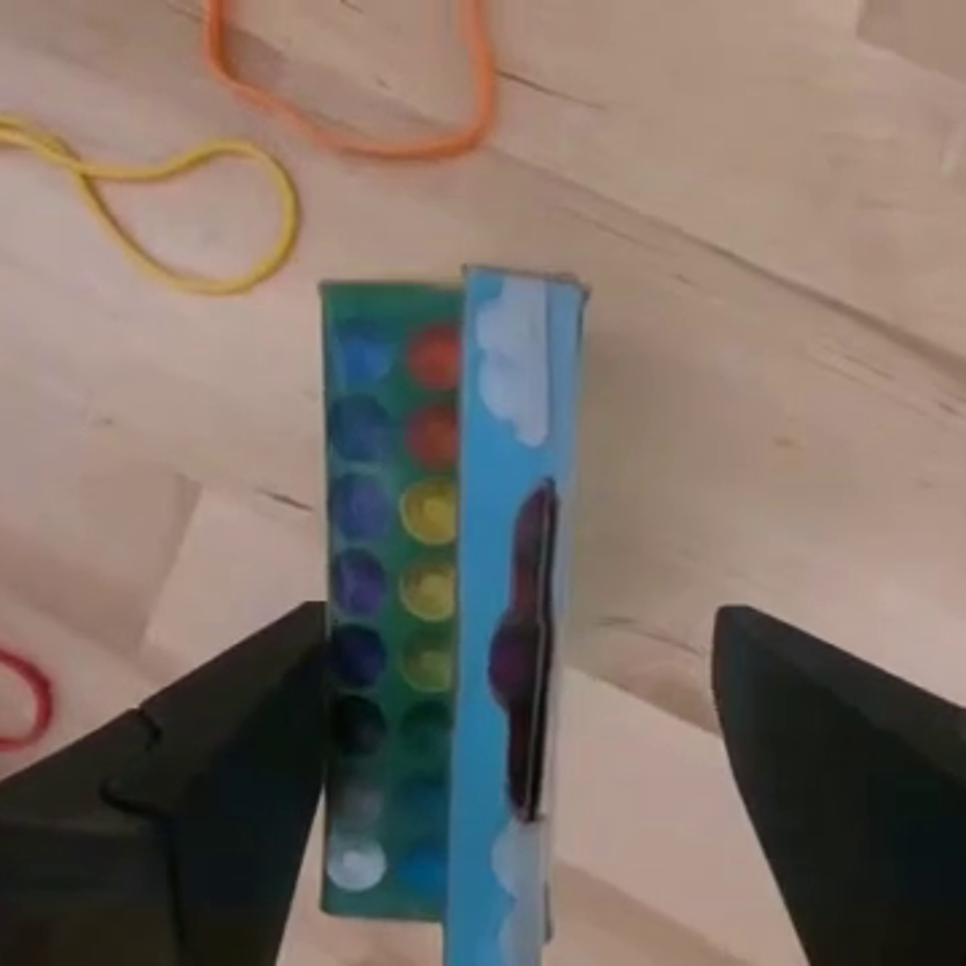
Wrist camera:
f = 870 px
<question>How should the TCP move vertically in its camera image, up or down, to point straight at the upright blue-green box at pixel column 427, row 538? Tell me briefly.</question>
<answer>Needs to go up.</answer>
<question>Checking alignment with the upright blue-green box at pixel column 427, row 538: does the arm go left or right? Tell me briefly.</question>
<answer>For the upright blue-green box at pixel column 427, row 538, it's left.</answer>
